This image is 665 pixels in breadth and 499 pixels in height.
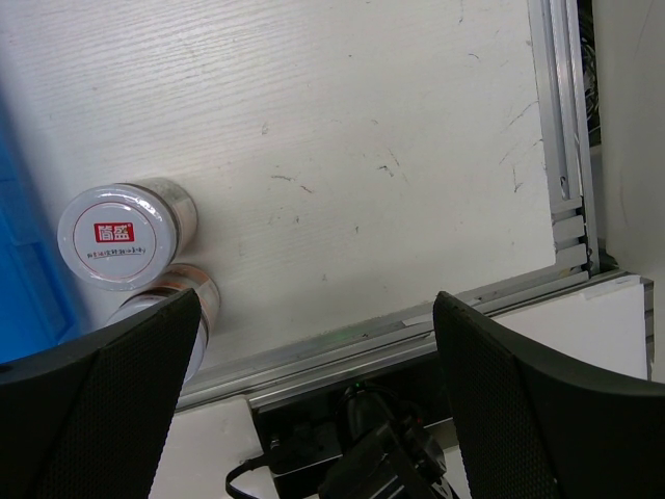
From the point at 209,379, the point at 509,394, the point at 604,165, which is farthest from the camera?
the point at 604,165

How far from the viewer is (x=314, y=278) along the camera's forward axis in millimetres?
351

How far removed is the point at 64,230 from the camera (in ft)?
0.728

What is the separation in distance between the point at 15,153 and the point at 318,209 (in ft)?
0.733

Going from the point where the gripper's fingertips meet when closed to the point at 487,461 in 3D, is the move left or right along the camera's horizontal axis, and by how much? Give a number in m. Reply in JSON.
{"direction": "right", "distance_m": 0.043}

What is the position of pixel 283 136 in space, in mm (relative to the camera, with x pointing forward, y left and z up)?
(320, 39, 94)

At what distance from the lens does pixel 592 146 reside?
40.1 centimetres

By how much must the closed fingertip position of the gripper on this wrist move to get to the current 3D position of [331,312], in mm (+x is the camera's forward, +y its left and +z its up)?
(211, -6, -34)

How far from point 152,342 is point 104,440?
1.11 inches

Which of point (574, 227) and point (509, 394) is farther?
point (574, 227)

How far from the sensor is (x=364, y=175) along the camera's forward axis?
1.107 feet

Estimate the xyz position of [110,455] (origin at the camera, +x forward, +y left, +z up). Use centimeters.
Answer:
(9.1, 5.0, -4.5)

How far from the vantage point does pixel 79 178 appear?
0.994 feet

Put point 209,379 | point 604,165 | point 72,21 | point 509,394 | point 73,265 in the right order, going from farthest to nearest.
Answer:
point 604,165
point 209,379
point 72,21
point 73,265
point 509,394

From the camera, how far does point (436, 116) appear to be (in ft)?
1.103

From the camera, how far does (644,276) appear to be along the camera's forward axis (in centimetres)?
40.7

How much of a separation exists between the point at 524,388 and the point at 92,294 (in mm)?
335

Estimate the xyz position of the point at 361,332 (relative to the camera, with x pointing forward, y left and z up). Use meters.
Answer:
(0.374, -0.026, -0.070)

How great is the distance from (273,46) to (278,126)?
0.058 m

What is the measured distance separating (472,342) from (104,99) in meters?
0.308

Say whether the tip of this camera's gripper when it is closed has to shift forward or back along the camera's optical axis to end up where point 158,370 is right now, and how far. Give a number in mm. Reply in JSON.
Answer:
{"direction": "back", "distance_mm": 33}

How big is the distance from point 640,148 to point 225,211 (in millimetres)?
381

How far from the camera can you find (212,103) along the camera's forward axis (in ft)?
1.005

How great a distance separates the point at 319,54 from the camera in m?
0.311

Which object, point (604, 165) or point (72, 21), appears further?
point (604, 165)

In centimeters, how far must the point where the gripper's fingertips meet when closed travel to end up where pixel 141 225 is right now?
13.2
